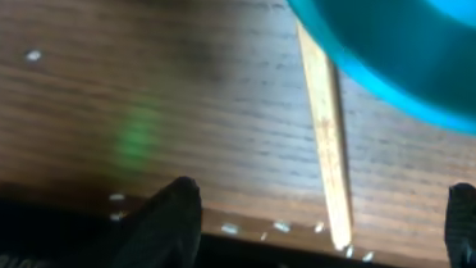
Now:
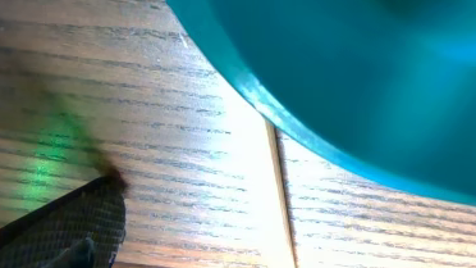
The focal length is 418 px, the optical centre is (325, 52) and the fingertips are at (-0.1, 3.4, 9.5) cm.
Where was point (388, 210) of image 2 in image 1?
[429, 161]
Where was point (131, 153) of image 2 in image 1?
[217, 106]
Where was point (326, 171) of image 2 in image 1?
[377, 121]
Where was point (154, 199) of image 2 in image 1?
[236, 148]
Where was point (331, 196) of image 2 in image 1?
[381, 147]
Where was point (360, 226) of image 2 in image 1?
[405, 176]
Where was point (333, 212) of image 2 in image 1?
[382, 162]
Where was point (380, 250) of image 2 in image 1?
[421, 201]
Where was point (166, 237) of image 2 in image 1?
[245, 185]
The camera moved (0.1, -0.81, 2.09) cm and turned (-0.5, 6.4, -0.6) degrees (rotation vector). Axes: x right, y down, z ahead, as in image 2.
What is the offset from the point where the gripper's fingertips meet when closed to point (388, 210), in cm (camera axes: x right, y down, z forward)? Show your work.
Same point in image 1: (429, 161)
Lens distortion: small
With the camera's turn undone = (429, 161) rotated by (0.5, -6.4, 0.6) degrees = (379, 156)
Disparity in y = 156 − 210 = -54 px
Pixels from centre = 156 − 52 = 104 px
Depth = (focal length × move down − pixels from centre × move ahead) ÷ disparity = (418 × (-0.81) − 104 × 2.09) ÷ (-54) = (-338.58 − 217.36) ÷ (-54) = -555.94 ÷ (-54) = 10.3 cm
Right of the camera = (x − centre x) × depth ÷ focal length = (388 − 325) × 10.3 ÷ 418 = 1.6 cm
Down from the camera = (y − centre y) × depth ÷ focal length = (210 − 52) × 10.3 ÷ 418 = 3.9 cm
From the fingertips = (right, down, depth) − fingertips = (1.6, 3.9, 10.3) − (-0.1, 3.4, 9.5) = (1.7, 0.5, 0.8) cm
Between the fingers? yes
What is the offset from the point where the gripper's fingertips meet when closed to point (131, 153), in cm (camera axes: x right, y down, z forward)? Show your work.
Same point in image 1: (217, 106)
Lens distortion: small
With the camera's turn undone = (217, 106) rotated by (0.5, -6.4, 0.6) degrees = (165, 103)
Disparity in y = 103 − 153 = -50 px
Pixels from centre = 103 − 52 = 51 px
Depth = (focal length × move down − pixels from centre × move ahead) ÷ disparity = (418 × (-0.81) − 51 × 2.09) ÷ (-50) = (-338.58 − 106.59) ÷ (-50) = -445.17 ÷ (-50) = 8.9 cm
Right of the camera = (x − centre x) × depth ÷ focal length = (131 − 325) × 8.9 ÷ 418 = -4.1 cm
Down from the camera = (y − centre y) × depth ÷ focal length = (153 − 52) × 8.9 ÷ 418 = 2.2 cm
From the fingertips = (right, down, depth) − fingertips = (-4.1, 2.2, 8.9) − (-0.1, 3.4, 9.5) = (-4.0, -1.2, -0.6) cm
Between the fingers? maybe
